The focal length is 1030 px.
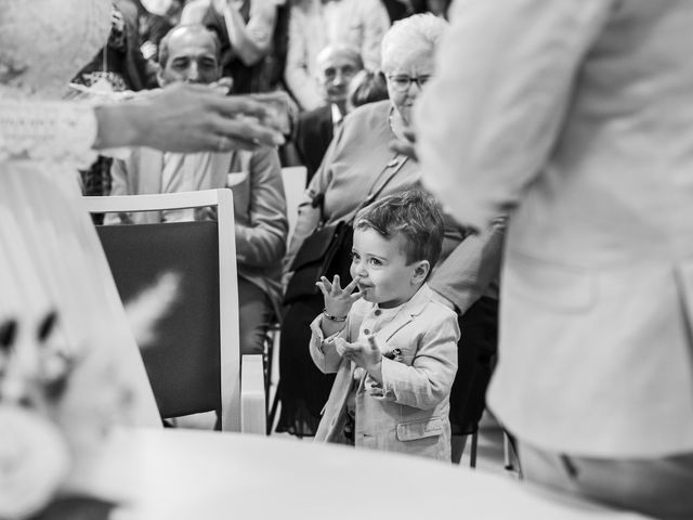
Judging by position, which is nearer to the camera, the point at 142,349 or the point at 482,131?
the point at 482,131

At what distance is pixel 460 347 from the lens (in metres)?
2.83

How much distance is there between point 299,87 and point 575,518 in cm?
429

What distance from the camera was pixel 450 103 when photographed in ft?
3.61

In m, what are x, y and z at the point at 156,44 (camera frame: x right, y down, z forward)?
(-0.94, -1.06, 5.08)

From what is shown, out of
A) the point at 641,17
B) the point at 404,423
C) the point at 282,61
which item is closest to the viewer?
the point at 641,17

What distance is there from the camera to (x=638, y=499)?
44.4 inches

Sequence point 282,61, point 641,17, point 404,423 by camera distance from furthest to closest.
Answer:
point 282,61, point 404,423, point 641,17

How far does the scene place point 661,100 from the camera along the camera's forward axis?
3.50 feet

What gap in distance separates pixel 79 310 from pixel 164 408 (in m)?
0.87

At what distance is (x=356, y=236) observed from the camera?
7.49 ft

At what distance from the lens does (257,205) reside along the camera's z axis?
335cm

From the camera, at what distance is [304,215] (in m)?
3.18

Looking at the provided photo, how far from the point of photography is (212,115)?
1.39 metres

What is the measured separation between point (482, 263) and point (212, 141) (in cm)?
145

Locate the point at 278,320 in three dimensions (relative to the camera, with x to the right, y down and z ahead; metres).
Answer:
(-0.22, 0.20, 3.38)

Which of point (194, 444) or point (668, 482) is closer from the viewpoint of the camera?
point (668, 482)

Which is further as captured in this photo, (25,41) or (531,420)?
(25,41)

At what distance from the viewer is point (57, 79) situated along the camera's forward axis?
1578 millimetres

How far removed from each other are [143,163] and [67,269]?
1920 millimetres

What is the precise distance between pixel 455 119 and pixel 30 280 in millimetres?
689

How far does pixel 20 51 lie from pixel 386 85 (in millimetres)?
2159

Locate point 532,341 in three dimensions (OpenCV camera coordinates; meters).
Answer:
(0.20, 0.09, 1.13)
